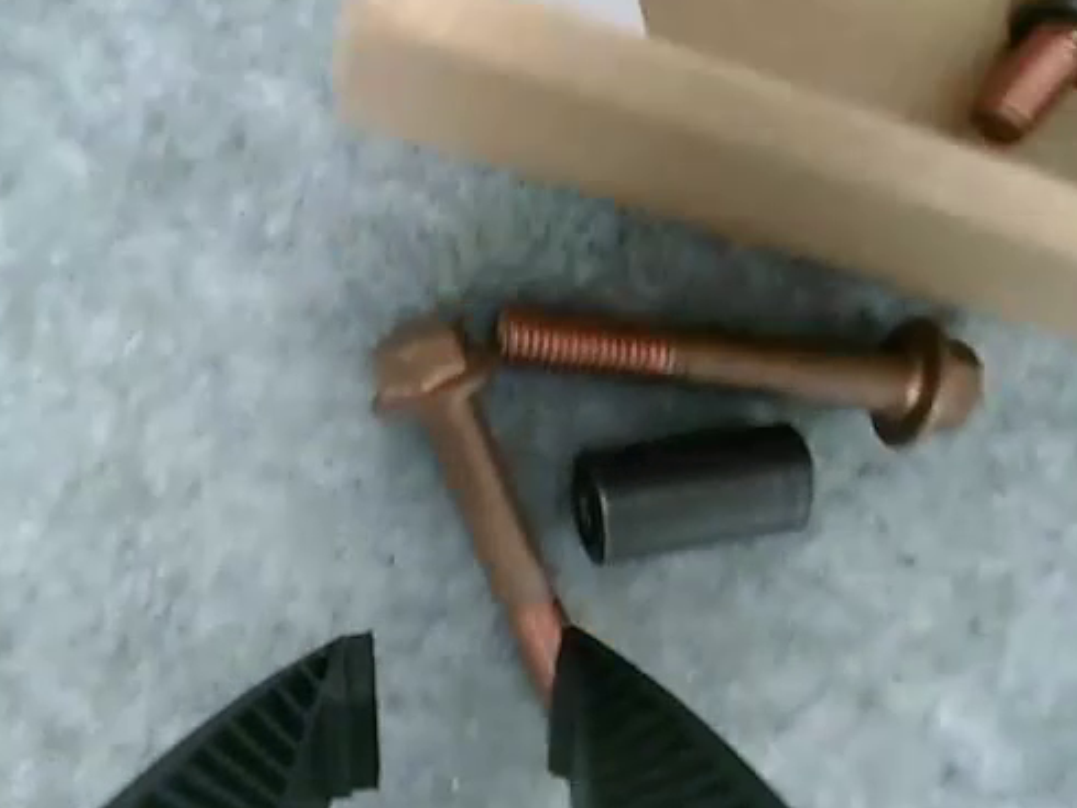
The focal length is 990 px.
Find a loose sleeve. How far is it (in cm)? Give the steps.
Pixel: (692, 492)
Endpoints: (574, 511), (814, 469)
Span in pixels = √((814 − 574)² + (511 − 469)²) = 244 px
True span ≈ 3.7 cm
Depth = focal length × true span ÷ span in pixels = 990 × 3.7 ÷ 244 = 15.0 cm
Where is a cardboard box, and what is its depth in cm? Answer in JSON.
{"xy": [725, 155], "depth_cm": 9.8}
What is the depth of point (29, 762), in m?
0.165
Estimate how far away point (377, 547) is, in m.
0.163
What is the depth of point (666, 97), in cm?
8.8
